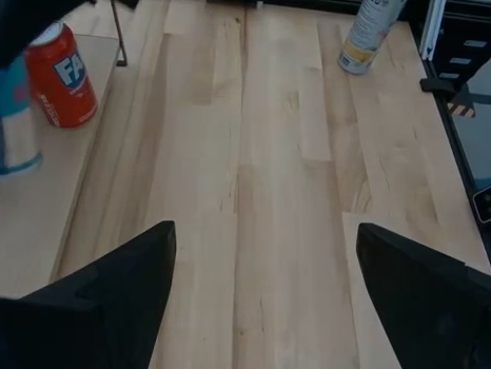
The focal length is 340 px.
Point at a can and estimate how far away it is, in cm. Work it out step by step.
Pixel: (370, 32)
Edge pixels: (356, 17), (387, 34)
Size in the image = √((387 − 356)² + (34 − 17)²) = 35 px
Real size ≈ 5.3 cm
Distance from the camera = focal length × real size / size in the image = 340 × 5.3 / 35 = 51.5 cm
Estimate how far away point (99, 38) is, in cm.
49.8
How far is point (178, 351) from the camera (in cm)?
35.1
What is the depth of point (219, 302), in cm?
38.1
